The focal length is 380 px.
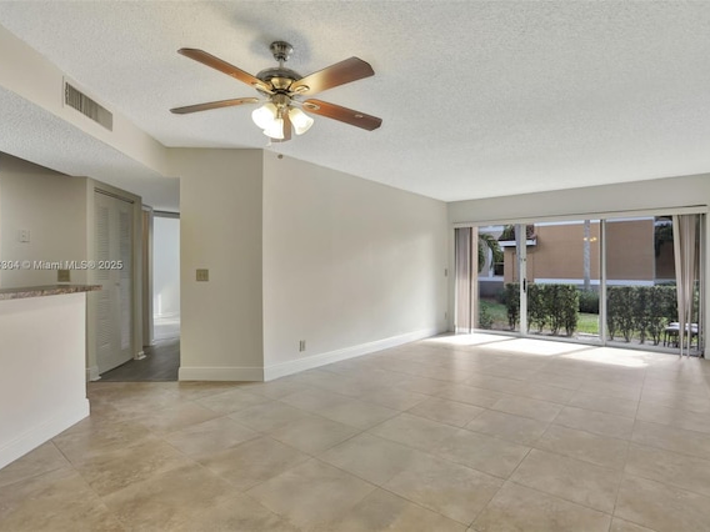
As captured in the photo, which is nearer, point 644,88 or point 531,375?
point 644,88

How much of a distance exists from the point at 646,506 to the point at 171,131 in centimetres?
454

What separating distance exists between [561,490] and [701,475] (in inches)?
36.9

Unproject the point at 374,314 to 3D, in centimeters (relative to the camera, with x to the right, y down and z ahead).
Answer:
(30, 73, 584)

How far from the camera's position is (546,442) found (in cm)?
276

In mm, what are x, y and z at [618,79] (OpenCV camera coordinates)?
(1813, -1286, 2613)

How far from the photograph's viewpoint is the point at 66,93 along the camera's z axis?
8.66 ft

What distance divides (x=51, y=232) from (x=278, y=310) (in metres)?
2.61

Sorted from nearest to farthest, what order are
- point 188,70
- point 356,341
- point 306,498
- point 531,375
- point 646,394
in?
point 306,498 → point 188,70 → point 646,394 → point 531,375 → point 356,341

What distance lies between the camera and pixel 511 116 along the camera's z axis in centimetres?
330

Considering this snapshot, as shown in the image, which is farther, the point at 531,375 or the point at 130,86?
the point at 531,375

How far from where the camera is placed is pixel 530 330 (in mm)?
6913

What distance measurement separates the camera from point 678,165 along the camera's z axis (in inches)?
187

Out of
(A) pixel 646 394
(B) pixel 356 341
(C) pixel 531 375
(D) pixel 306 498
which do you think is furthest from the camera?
(B) pixel 356 341

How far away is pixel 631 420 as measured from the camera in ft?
10.3

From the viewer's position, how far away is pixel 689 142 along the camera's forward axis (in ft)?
12.7

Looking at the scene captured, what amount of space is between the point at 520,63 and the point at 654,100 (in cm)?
135

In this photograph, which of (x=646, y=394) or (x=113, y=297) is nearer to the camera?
(x=646, y=394)

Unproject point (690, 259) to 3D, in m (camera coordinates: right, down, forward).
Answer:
(4.70, -0.09, 5.29)

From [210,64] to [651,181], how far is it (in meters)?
6.24

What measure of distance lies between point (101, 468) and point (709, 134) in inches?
226

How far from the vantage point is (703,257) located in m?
5.22

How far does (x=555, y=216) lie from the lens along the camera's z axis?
20.8 ft
